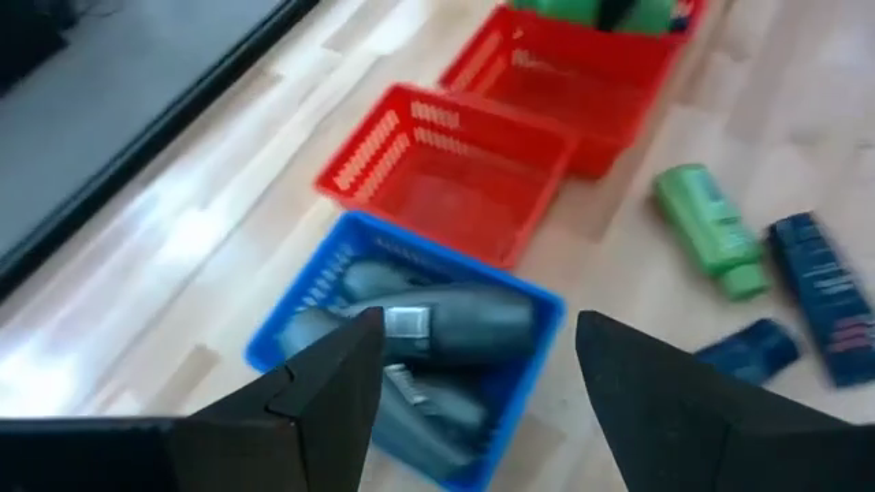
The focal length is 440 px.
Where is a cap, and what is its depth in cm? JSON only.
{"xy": [743, 280], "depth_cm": 27.8}
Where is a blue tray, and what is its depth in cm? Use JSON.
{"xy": [362, 238], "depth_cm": 30.2}
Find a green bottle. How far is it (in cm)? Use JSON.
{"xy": [718, 239], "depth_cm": 28.6}
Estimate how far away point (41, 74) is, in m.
1.96
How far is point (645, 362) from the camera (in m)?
0.08
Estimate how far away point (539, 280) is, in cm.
31.7
